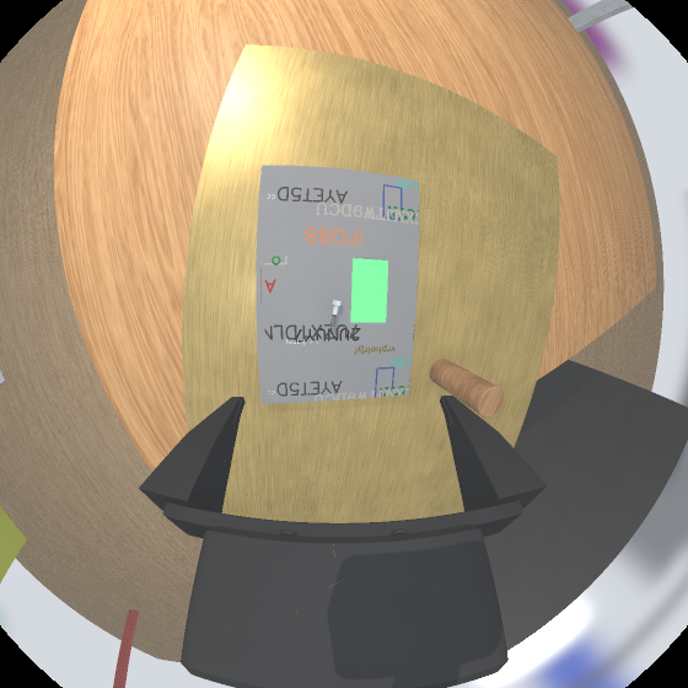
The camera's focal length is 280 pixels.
Query: Depth-wise, which is further back, the spot at (539, 167) or the cylinder seen at (467, 387)?
Result: spot at (539, 167)
Query: From this vantage point, how far off is the bolt seen at (334, 312), in centimeters? Digits only.
Result: 20.7
Query: distance from camera to the spot at (114, 487), in centimeters? Digits only.
Result: 93.3
Query: From where the camera stands, is the spot at (564, 161) or the book seen at (324, 263) closer?
Result: book seen at (324, 263)
